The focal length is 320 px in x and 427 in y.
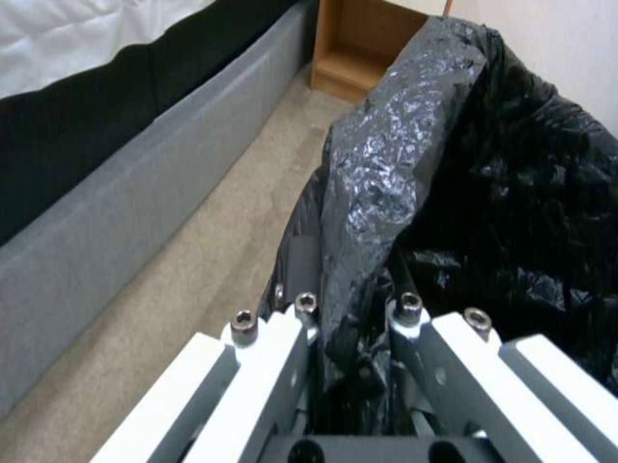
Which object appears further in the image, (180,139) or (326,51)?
(326,51)

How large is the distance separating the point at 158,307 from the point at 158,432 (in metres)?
0.56

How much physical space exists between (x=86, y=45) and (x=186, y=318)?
1.145 ft

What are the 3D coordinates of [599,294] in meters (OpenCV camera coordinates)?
(0.180, 0.030, 0.193)

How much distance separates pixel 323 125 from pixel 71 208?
2.418 ft

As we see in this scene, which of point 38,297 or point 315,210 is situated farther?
point 38,297

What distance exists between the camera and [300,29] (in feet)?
3.58

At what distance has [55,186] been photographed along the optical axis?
40.8 cm

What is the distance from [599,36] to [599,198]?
1325 millimetres

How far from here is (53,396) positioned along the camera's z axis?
0.46 meters

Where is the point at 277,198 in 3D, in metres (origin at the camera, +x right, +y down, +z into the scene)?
(-0.077, -0.060, 0.786)

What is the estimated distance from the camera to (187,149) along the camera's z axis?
62.4cm

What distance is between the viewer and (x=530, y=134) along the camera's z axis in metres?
0.18

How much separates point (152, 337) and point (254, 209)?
0.31 metres

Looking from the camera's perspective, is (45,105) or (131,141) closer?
(45,105)

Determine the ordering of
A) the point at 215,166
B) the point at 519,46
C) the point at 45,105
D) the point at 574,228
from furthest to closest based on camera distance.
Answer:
the point at 519,46 > the point at 215,166 > the point at 45,105 > the point at 574,228

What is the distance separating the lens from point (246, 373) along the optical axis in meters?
0.08

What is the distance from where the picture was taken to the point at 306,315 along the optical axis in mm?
98

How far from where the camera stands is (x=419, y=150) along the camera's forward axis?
107 mm

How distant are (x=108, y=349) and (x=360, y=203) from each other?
21.77 inches

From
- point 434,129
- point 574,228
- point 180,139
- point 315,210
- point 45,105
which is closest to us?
point 434,129

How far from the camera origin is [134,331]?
0.53 m

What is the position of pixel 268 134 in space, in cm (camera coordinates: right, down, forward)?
(-12.1, -21.4, 94.0)
